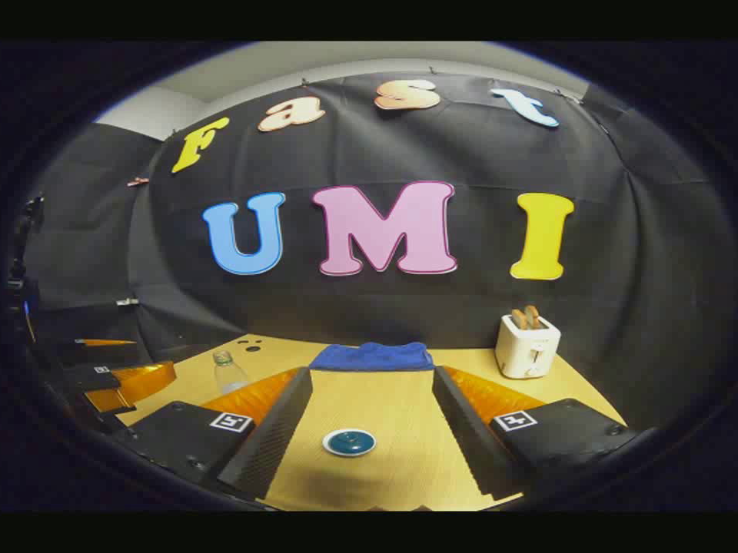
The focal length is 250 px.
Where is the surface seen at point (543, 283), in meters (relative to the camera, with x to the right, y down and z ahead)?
(0.513, 0.018, 0.593)

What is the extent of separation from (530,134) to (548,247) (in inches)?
16.65

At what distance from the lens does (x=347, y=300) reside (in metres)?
0.739

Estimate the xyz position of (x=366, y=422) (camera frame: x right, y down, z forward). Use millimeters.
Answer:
(-7, 345, 430)

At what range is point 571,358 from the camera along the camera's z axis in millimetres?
591

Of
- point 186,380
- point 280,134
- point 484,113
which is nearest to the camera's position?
point 186,380

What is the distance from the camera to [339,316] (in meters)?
0.762

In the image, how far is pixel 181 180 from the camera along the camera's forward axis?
2.561 ft

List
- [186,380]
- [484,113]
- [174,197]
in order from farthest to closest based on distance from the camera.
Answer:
[174,197]
[484,113]
[186,380]

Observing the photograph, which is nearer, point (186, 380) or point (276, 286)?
point (186, 380)

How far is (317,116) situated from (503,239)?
73.4 centimetres

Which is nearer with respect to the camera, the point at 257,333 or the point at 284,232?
the point at 284,232

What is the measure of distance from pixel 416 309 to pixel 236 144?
945 millimetres

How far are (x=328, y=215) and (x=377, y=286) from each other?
27.5 centimetres

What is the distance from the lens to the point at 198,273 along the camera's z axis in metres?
0.820

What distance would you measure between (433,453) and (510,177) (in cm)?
78.6

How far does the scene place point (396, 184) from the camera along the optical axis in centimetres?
65.4

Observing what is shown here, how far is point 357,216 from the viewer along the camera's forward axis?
2.233 feet

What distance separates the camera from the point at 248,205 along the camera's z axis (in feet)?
2.410

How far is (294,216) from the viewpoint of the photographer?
71.7 centimetres

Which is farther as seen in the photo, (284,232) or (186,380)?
(284,232)

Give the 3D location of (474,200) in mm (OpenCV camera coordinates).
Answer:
(292, -243, 610)

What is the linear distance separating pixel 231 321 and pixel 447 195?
0.914 metres
